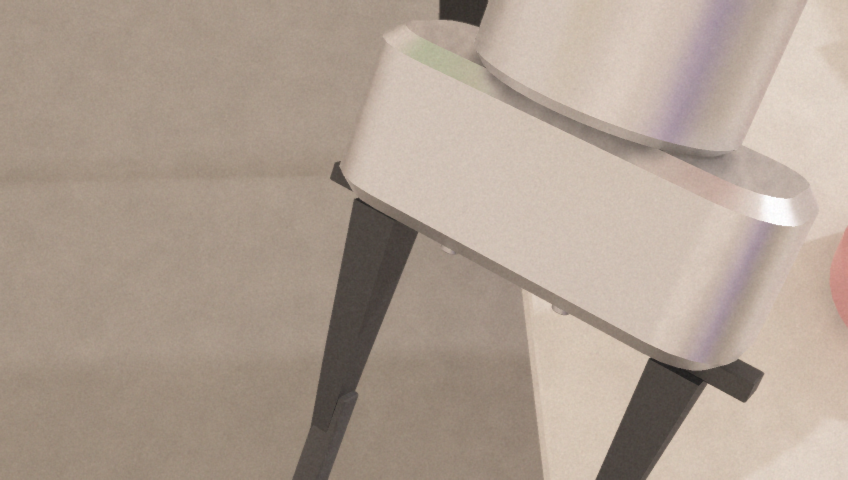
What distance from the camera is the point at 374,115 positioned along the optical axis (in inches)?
12.43

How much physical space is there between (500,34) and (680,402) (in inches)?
4.07

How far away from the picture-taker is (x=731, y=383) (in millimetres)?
304

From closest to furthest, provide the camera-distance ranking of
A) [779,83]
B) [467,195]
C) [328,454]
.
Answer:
[467,195]
[328,454]
[779,83]

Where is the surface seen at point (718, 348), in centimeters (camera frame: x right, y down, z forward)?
(7.0, 2.6, 28.9)

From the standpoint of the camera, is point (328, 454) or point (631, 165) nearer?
point (631, 165)

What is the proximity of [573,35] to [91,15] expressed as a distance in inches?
73.76

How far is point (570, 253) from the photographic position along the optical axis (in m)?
0.294

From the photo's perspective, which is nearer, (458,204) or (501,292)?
(458,204)

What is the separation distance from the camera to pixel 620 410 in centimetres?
71.2

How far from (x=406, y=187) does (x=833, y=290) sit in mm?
517

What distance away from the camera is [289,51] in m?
1.971

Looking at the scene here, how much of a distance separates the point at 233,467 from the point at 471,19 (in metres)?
0.648

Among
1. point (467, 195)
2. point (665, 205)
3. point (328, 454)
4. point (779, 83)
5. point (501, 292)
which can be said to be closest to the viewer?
point (665, 205)

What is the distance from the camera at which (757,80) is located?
0.286 m

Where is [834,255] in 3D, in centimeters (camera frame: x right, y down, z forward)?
(26.3, 1.0, 77.4)

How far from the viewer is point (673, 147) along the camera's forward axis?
28.3cm

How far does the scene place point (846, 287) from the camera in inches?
28.99

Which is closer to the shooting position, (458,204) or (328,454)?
(458,204)

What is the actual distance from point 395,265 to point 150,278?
4.533ft

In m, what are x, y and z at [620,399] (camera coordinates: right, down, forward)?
(0.117, 0.095, 0.717)

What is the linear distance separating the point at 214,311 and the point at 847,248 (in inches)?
41.76

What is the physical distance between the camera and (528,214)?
0.978 ft
